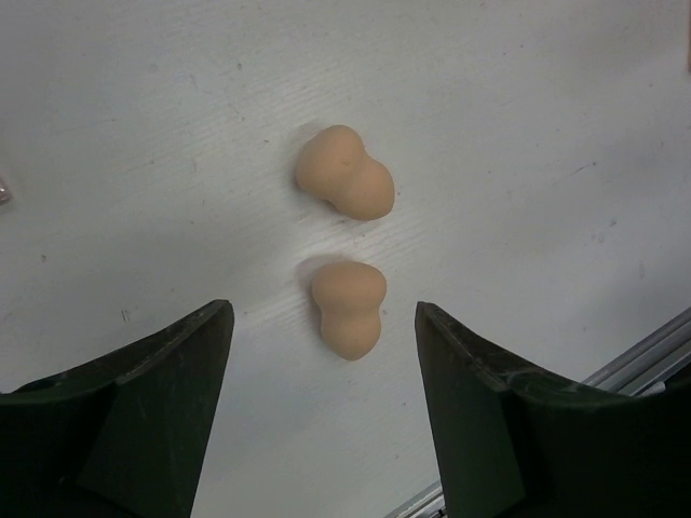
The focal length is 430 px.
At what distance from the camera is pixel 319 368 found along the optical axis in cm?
25.3

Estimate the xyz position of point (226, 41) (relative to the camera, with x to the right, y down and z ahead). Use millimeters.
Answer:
(-55, -110, 209)

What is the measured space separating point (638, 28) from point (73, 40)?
347 mm

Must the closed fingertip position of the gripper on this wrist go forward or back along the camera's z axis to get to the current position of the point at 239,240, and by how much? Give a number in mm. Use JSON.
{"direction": "forward", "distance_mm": 77}

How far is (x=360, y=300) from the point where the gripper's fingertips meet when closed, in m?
0.070

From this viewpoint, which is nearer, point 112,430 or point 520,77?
point 112,430

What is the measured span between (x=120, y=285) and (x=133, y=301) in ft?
0.034

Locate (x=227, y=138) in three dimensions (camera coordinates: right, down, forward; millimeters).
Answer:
(-56, -64, 216)

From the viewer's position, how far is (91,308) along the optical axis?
208mm

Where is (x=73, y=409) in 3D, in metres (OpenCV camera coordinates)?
(-0.039, 0.022, 0.062)

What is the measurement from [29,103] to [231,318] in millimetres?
139

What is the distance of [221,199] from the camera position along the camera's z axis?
22.0 cm

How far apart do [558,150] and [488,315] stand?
121 mm

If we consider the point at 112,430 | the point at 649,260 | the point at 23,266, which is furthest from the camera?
the point at 649,260

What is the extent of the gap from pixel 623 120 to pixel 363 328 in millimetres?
245

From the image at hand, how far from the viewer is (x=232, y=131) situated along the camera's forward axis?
0.216 metres

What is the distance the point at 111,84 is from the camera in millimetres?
196

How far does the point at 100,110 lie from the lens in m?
0.196

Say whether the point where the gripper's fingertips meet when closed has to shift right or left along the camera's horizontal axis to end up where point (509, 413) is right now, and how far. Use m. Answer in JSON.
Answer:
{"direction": "right", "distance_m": 0.032}

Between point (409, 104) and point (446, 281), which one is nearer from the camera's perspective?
point (409, 104)

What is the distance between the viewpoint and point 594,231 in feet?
1.003

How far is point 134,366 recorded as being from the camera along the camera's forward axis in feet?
0.285

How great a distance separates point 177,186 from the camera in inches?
8.35

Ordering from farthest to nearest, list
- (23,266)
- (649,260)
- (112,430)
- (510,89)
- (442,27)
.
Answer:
(649,260)
(510,89)
(442,27)
(23,266)
(112,430)

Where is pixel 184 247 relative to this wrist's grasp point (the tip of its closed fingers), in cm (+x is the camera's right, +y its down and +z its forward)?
(-7.4, -2.5, 6.8)

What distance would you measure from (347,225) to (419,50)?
108 millimetres

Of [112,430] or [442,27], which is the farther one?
[442,27]
